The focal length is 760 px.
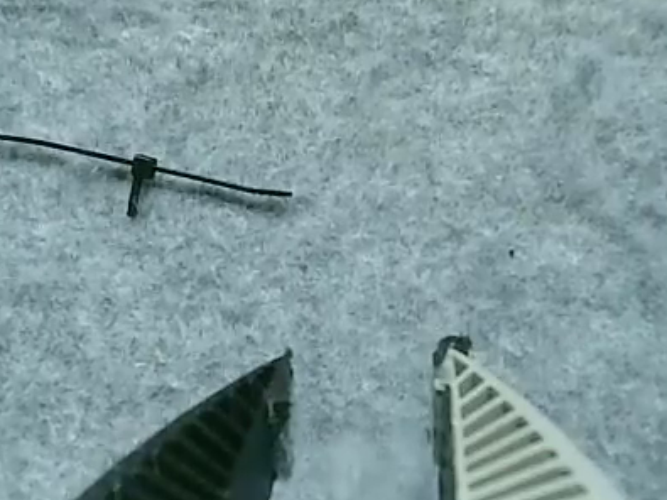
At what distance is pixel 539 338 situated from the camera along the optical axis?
15.6 centimetres

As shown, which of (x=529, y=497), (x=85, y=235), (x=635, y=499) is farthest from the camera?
(x=85, y=235)

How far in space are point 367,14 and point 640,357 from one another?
0.304 ft

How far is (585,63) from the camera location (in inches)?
6.40

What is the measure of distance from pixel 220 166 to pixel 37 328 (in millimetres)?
56

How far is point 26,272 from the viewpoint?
17.4 centimetres

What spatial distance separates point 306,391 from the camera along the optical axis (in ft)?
0.528

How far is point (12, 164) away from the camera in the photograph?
178 millimetres

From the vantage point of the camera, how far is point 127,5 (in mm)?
180

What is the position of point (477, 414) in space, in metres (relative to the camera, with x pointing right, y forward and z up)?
(0.022, 0.115, -0.025)

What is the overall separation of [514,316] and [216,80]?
84 mm

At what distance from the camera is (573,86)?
6.38 inches

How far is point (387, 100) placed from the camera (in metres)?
0.167

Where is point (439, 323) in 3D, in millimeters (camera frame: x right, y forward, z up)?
(22, 159, -15)

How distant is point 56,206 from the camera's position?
0.575 feet

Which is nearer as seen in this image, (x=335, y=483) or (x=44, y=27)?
(x=335, y=483)

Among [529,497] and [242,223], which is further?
[242,223]

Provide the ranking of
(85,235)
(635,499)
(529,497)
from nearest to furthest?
(529,497) → (635,499) → (85,235)

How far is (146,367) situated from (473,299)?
72mm

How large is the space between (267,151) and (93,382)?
64 millimetres

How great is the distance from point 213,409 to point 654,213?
0.319 feet

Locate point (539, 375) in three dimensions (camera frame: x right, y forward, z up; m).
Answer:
(0.042, 0.155, -0.025)

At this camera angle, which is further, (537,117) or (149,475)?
(537,117)
